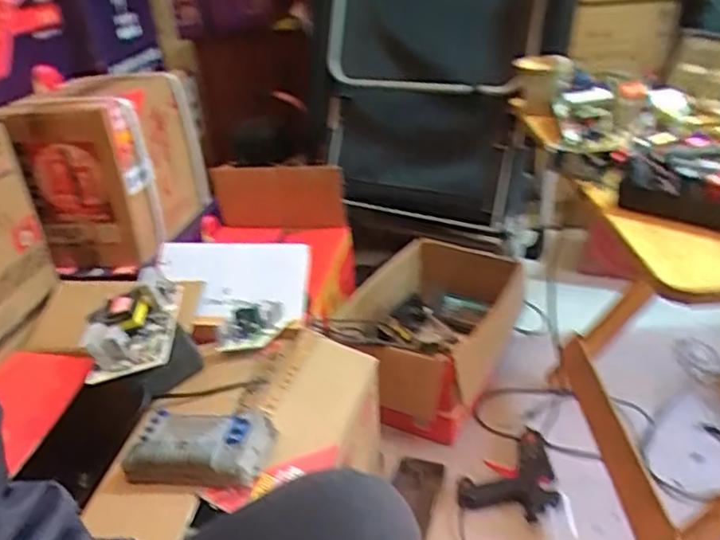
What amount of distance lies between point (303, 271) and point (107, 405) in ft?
1.138

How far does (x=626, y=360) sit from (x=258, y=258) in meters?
0.884

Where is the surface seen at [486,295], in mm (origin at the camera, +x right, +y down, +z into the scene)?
(265, 55, 1309)

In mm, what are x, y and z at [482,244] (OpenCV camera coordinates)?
(270, -57, 1373)

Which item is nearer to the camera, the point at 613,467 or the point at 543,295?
the point at 613,467

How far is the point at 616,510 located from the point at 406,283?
57.4 centimetres

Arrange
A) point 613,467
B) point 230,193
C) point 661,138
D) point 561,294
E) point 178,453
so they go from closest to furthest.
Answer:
point 178,453, point 661,138, point 613,467, point 230,193, point 561,294

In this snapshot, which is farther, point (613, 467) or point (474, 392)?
point (474, 392)

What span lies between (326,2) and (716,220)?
1.023 metres

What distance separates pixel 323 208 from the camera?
1239 mm

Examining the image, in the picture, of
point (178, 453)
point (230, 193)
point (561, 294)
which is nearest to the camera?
point (178, 453)

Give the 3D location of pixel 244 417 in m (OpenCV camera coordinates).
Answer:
(-0.133, 0.169, 0.709)

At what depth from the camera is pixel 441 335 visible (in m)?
1.291

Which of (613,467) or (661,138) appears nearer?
(661,138)

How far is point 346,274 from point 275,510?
847mm

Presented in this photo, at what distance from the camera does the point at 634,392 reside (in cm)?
145.3

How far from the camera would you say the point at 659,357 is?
4.466 feet

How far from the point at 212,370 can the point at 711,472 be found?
32.58 inches

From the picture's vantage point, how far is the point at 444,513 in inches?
39.57

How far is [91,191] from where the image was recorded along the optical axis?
1.015m

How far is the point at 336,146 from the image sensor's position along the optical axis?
4.729 feet

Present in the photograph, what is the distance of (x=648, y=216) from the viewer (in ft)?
2.072

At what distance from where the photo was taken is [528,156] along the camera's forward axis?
121.9 cm
